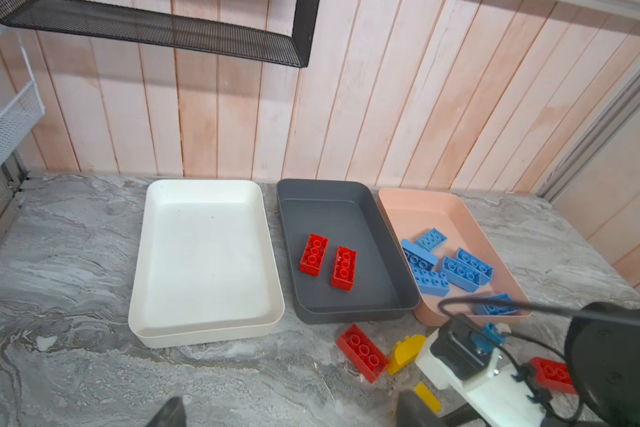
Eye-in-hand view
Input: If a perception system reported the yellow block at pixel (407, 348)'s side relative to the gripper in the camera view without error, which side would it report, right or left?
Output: Right.
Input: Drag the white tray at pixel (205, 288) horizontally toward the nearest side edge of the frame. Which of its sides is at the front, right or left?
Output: Left.
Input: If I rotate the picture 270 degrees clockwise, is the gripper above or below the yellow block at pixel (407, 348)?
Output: Below.
